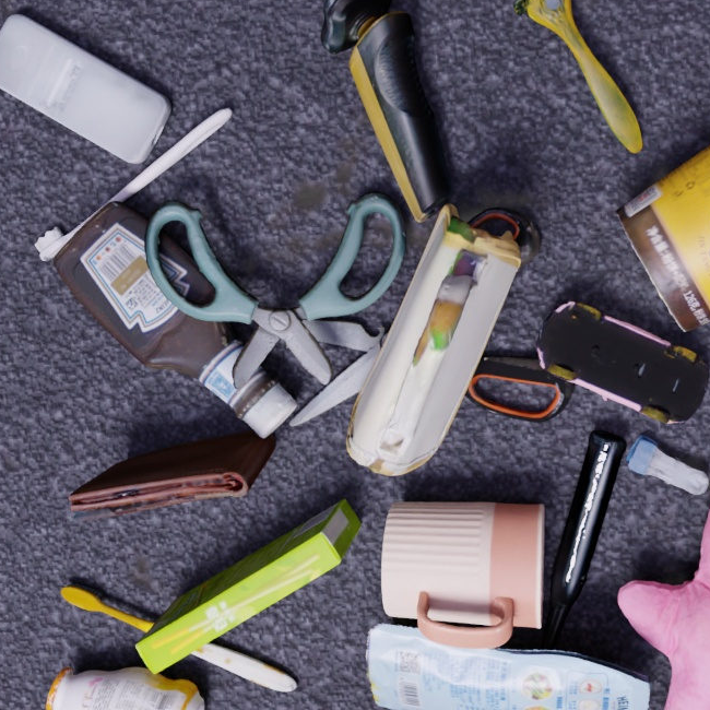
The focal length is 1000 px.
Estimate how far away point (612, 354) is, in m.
0.67
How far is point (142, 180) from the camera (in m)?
0.72
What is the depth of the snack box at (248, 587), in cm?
70.6
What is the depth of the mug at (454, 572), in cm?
67.7
